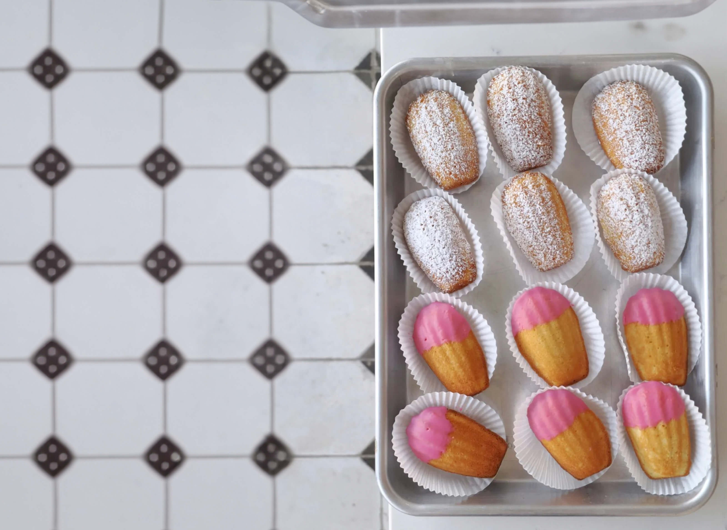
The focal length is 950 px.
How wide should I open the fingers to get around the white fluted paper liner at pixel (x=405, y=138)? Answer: 6.5 centimetres
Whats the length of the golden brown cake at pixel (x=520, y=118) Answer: 7.4 centimetres
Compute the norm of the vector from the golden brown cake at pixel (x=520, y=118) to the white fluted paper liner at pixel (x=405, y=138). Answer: 8.5 centimetres
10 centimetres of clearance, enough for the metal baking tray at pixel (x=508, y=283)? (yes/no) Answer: No
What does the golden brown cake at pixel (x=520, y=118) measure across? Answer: 4.4 centimetres
